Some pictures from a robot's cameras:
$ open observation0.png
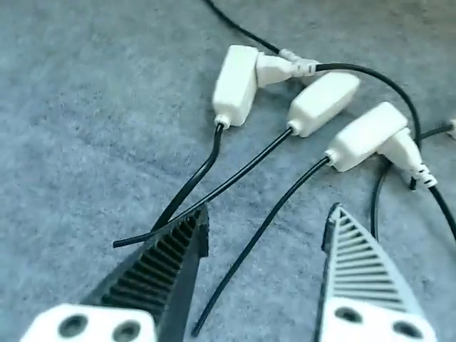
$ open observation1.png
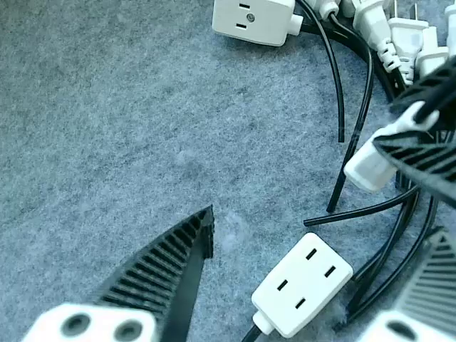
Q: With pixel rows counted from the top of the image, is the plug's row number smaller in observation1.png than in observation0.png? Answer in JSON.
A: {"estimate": "no"}
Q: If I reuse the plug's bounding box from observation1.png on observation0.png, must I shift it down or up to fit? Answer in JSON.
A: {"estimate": "up"}
